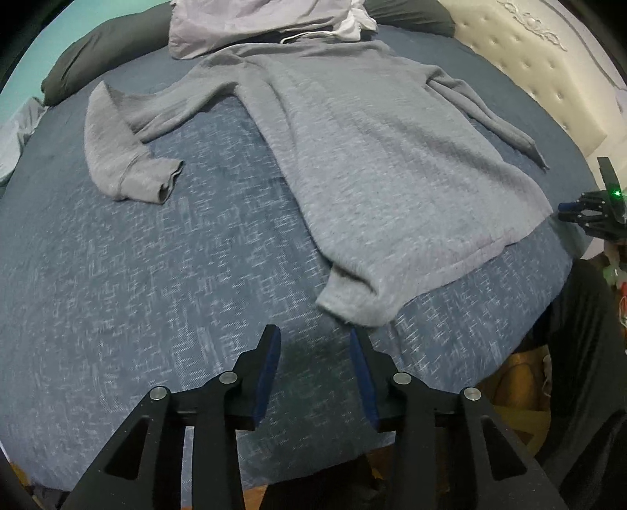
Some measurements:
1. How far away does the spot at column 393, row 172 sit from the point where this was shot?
10.5 in
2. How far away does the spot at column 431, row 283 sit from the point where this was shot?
8.6 in
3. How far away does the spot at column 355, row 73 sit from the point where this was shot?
13.7 in
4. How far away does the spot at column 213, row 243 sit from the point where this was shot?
8.5 in
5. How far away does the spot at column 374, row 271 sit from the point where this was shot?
7.9 in
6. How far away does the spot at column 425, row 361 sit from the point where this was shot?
7.5 in
